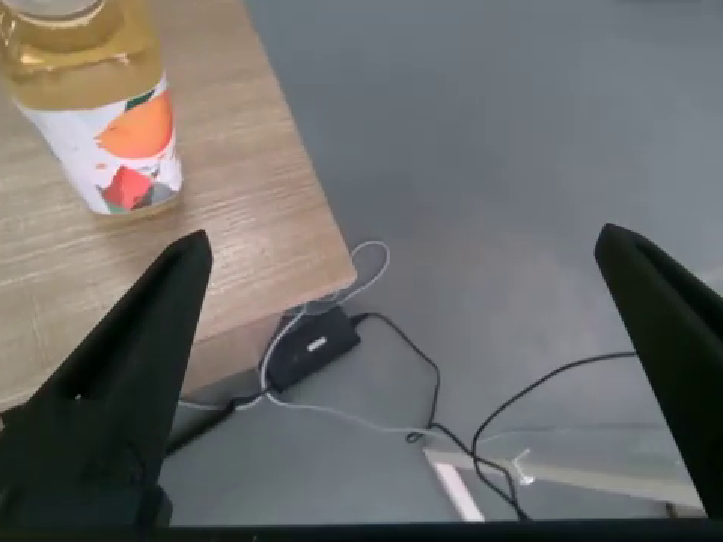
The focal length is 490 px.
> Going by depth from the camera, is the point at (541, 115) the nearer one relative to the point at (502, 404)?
No.
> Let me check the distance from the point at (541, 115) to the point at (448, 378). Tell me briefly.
The real-world distance between the point at (541, 115) and the point at (448, 378) is approximately 0.827 m.
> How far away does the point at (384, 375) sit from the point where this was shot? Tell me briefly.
The z-distance from the camera to the point at (384, 375) is 1.101 m.
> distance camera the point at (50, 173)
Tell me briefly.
The point at (50, 173) is at a depth of 0.311 m.
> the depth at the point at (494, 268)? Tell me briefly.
From the viewpoint of this photo, the point at (494, 268) is 1.253 m away.
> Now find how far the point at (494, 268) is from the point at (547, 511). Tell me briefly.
From the point at (547, 511) to the point at (494, 268) it is 0.568 m.
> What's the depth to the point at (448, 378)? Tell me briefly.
The camera is separated from the point at (448, 378) by 1.148 m.
